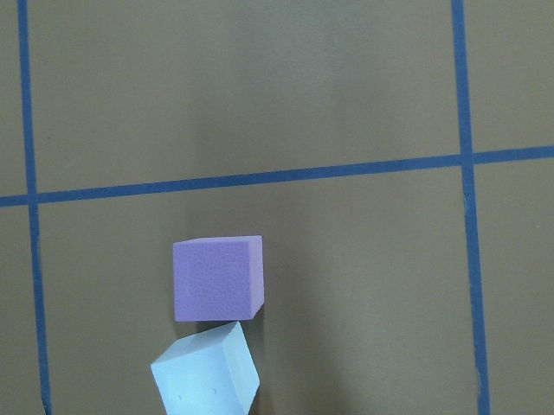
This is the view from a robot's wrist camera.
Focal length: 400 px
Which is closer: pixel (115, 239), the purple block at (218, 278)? The purple block at (218, 278).
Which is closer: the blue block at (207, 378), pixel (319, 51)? The blue block at (207, 378).
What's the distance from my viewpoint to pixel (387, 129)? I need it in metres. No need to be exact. Approximately 0.35 m.
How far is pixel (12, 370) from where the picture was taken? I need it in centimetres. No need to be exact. Approximately 39 cm.
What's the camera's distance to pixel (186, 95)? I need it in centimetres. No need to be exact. Approximately 37 cm.
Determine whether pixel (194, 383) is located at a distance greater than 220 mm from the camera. Yes.
